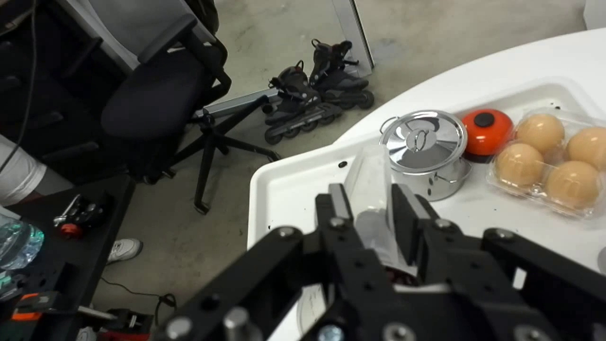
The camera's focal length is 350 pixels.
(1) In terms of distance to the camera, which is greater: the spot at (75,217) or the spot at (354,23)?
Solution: The spot at (354,23)
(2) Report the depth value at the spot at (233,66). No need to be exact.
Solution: 2.2 meters
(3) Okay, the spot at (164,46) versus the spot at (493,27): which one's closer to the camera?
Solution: The spot at (164,46)
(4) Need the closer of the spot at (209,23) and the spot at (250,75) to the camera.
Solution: The spot at (209,23)
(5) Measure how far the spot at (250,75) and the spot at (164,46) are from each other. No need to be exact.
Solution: 1.1 meters
